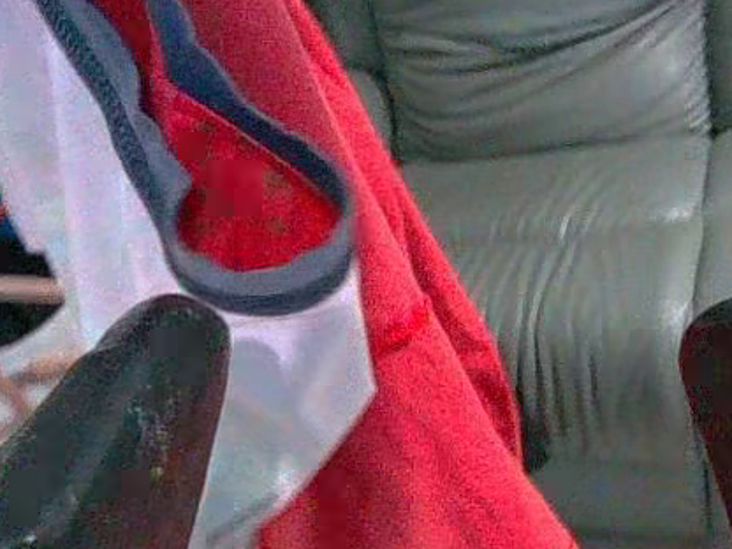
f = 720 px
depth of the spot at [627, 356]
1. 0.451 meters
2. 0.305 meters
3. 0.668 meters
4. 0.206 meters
3
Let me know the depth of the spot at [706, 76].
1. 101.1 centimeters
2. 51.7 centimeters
1
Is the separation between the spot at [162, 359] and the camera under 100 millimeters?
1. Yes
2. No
1
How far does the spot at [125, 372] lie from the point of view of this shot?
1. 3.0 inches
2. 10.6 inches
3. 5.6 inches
1
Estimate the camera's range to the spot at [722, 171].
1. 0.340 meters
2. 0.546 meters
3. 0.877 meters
3
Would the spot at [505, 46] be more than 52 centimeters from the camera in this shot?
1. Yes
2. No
1
